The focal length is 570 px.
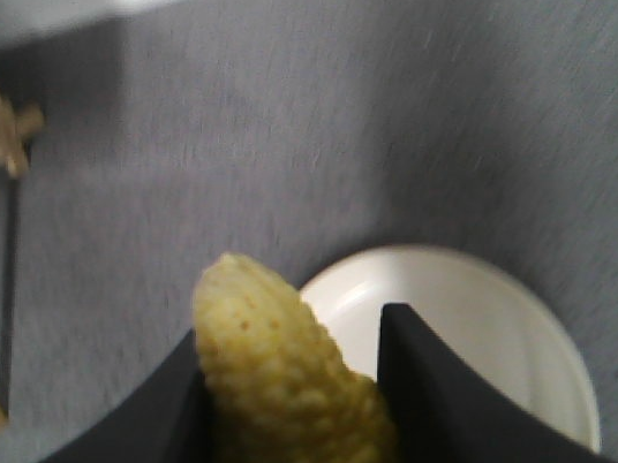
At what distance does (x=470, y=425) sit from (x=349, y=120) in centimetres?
36.8

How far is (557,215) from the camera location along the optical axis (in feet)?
1.186

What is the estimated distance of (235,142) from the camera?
1.489ft

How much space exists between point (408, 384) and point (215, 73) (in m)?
0.432

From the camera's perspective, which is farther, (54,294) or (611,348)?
(54,294)

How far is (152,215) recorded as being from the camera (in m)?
0.461

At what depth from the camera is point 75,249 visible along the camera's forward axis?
47.6 cm

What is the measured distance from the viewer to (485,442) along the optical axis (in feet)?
0.233

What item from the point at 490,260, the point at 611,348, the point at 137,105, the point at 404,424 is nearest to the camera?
the point at 404,424

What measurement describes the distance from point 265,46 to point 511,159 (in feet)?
0.726

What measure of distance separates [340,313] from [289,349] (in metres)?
0.281

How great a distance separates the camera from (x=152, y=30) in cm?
51.7

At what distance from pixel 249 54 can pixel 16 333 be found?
298 mm

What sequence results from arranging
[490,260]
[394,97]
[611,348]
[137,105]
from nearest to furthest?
[611,348] < [490,260] < [394,97] < [137,105]

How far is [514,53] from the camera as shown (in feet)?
1.306

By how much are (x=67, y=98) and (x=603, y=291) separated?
0.467 m

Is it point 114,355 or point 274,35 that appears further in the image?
point 274,35

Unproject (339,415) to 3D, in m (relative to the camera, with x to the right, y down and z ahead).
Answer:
(0.004, 0.025, 0.079)

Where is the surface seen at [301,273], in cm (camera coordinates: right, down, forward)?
(-0.5, 3.0, 40.3)

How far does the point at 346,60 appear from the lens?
0.441 m

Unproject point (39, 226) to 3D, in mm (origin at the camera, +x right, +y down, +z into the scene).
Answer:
(-232, -5, 494)

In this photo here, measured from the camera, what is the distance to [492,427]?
0.242ft

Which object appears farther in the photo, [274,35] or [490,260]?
[274,35]
